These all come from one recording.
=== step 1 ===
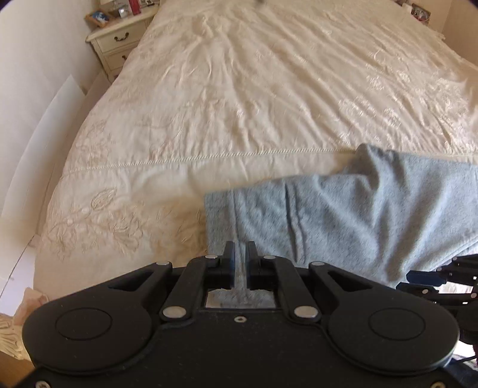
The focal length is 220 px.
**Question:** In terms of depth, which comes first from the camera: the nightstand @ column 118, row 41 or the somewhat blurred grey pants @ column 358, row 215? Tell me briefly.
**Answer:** The somewhat blurred grey pants, it seems.

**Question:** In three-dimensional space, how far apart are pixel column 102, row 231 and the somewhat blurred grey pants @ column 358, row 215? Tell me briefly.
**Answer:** I get 39.1 centimeters.

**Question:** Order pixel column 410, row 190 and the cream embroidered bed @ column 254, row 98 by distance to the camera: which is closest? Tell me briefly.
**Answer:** Pixel column 410, row 190 is in front.

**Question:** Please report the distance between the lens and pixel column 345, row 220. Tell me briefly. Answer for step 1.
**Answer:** Roughly 27.7 centimeters.

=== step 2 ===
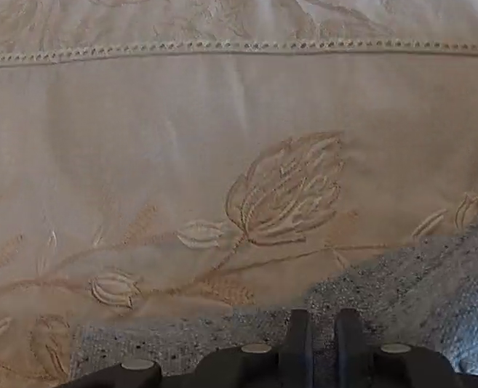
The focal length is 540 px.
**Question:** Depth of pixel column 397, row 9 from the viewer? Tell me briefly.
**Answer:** That's 23.6 centimeters.

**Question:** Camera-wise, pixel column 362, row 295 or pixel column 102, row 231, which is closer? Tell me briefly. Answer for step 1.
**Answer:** Pixel column 362, row 295 is in front.

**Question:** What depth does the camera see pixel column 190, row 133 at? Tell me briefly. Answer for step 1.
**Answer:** About 38.2 centimeters.

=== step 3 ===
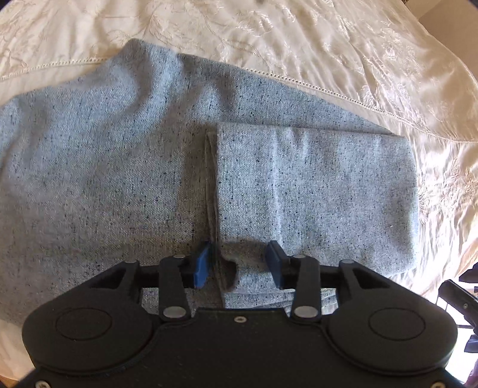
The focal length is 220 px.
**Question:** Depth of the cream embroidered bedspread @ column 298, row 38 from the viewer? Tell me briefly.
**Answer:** Close to 24.8 centimeters.

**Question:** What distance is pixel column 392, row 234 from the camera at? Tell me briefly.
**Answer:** It's 19.3 centimeters away.

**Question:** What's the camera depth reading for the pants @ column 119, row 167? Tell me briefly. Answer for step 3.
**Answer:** 13.7 centimeters from the camera.

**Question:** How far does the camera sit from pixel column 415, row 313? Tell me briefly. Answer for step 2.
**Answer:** About 13.6 centimeters from the camera.

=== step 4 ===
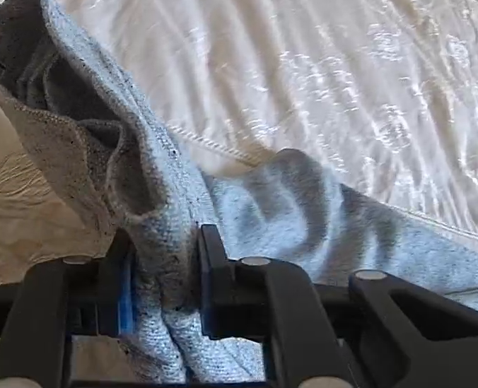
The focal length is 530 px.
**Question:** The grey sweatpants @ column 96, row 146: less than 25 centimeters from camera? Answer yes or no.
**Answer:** yes

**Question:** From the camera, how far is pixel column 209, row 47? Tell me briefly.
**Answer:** Looks like 42.0 centimeters.

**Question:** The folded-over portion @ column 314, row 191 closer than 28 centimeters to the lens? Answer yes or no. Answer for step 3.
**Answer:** yes

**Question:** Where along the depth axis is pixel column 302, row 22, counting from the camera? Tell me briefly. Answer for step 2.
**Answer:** 23.8 centimeters or so.

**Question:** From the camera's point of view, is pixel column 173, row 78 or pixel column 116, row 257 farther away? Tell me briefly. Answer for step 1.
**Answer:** Pixel column 173, row 78 is further.

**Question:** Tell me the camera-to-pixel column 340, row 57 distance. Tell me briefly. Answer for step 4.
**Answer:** Close to 50.2 centimeters.

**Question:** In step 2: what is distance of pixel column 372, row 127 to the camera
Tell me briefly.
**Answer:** Around 20.9 centimeters.

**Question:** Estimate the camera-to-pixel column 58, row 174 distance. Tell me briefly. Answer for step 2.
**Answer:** That's 21.7 centimeters.

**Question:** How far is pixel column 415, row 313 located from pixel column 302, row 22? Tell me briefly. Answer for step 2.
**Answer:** They're about 15.3 centimeters apart.

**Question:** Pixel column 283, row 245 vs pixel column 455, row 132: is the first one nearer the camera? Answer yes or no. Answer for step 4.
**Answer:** yes

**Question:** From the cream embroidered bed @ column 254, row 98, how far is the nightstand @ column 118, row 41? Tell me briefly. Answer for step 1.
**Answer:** I'd say 145.9 centimeters.

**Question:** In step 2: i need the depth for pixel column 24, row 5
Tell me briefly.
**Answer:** Roughly 27.1 centimeters.

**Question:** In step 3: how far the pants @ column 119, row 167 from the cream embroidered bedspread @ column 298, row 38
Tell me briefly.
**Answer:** roughly 28.6 centimeters

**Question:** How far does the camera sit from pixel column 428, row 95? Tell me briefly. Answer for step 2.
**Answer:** It's roughly 21.2 centimeters from the lens.

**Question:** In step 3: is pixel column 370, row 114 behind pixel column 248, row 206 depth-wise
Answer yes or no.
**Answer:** yes

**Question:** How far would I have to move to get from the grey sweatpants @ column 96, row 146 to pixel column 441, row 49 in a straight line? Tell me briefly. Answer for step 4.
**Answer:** It's about 59.7 centimeters.

